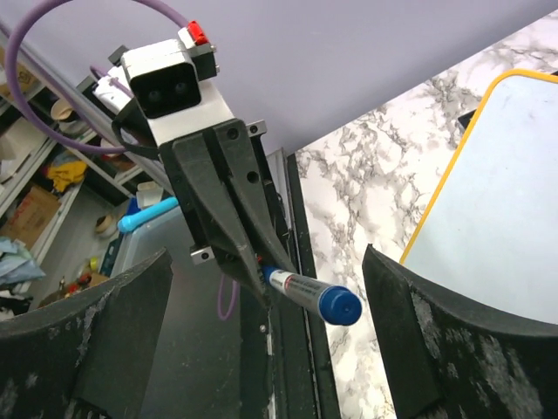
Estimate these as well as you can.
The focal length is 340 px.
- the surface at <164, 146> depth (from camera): 9.0 inches.
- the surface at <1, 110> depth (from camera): 87.3 inches.
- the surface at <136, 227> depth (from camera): 42.8 inches.
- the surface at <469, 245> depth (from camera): 15.1 inches.
